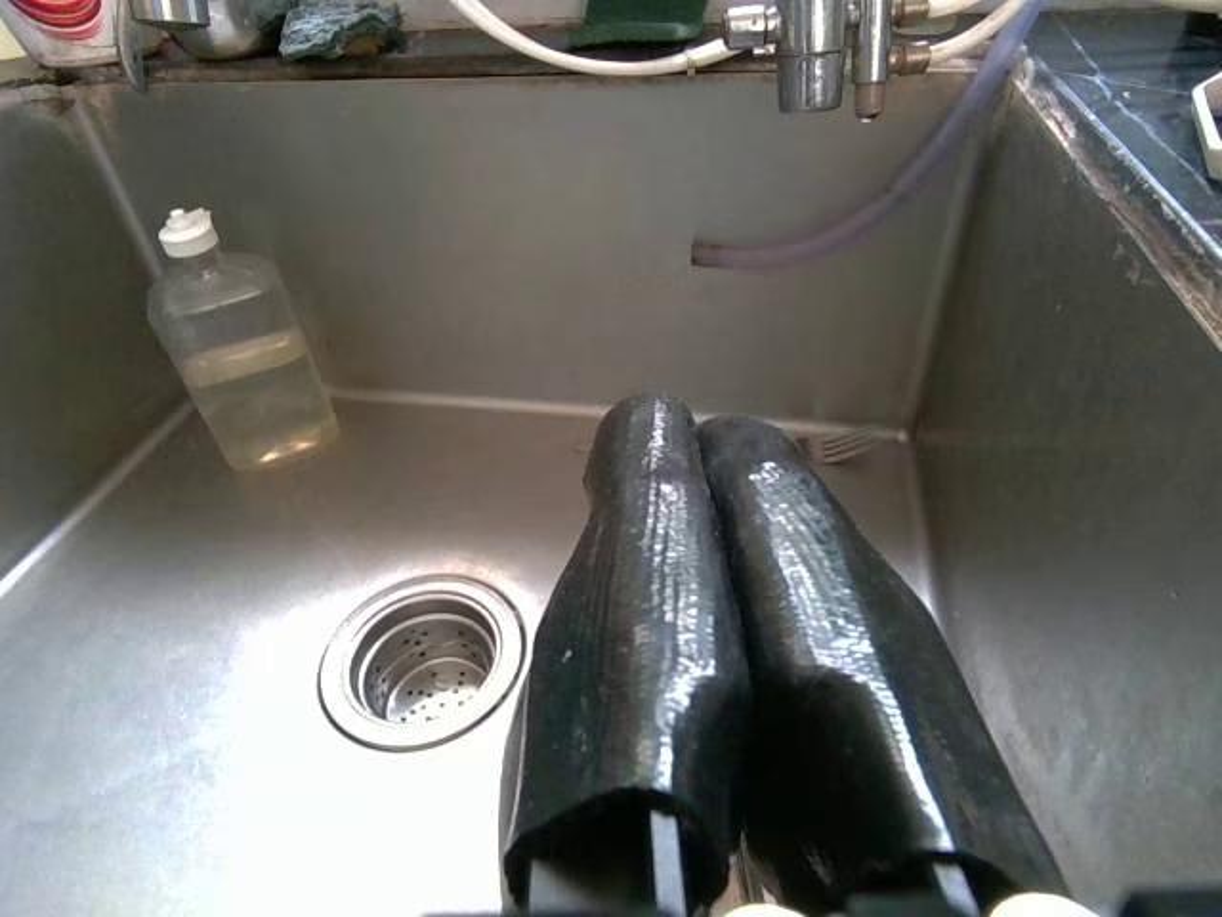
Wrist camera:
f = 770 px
Query: Judging by the image, how wide do you think the bottle is?
Result: about 8.0 cm
Query: What size is the bottle along its longest edge?
Result: about 16.8 cm
